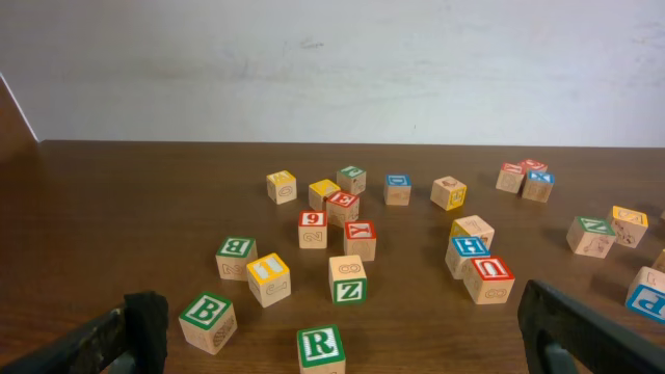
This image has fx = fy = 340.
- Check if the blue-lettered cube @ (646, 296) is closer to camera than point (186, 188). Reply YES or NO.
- YES
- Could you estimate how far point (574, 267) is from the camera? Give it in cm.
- roughly 35.0 centimeters
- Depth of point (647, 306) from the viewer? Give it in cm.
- roughly 29.5 centimeters
